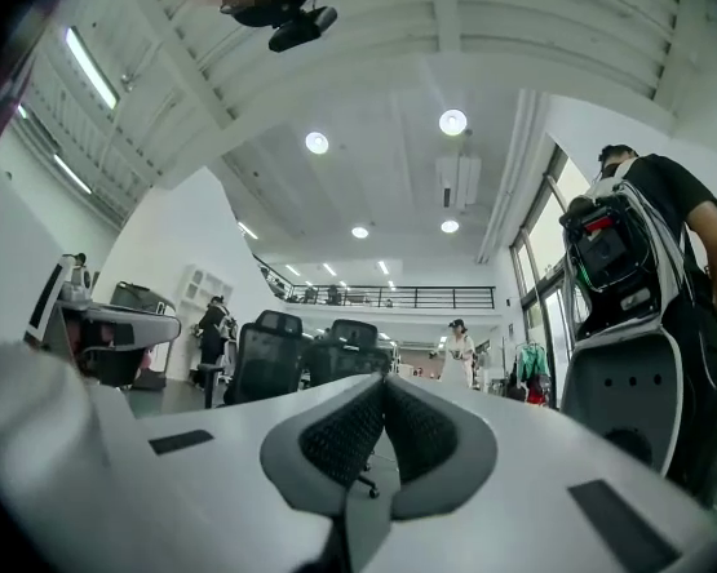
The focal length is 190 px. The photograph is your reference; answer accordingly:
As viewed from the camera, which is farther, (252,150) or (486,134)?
(252,150)

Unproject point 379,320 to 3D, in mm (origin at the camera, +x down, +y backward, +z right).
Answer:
(1104, -6177, 652)

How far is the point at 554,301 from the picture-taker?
2.67 meters

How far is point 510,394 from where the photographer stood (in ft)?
10.21

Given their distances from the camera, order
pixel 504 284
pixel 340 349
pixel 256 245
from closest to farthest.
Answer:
pixel 340 349
pixel 504 284
pixel 256 245

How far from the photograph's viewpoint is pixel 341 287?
24.916 ft

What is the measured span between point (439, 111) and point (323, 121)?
266.6 cm

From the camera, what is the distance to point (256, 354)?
1.24 metres

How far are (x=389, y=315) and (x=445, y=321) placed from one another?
1.74 m

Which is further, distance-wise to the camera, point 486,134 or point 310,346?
point 486,134

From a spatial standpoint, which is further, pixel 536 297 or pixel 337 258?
pixel 337 258

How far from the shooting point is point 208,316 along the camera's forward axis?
104.10 inches

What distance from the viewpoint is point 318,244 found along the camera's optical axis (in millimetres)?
7670

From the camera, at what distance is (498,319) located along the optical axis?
15.983ft

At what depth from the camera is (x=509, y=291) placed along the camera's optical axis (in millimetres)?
4287

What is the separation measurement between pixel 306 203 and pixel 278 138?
2273 millimetres

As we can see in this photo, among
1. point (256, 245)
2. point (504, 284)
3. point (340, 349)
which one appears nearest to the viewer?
point (340, 349)

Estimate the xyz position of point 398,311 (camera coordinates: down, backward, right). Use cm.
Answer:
(80.9, -605.4, 125.9)

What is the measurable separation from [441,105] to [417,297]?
5348 millimetres

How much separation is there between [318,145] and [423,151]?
8.024 feet

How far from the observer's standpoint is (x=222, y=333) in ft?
8.81

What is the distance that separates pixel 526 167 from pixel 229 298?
665.0 centimetres

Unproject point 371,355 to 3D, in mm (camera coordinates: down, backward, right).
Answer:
(424, -1162, 74)
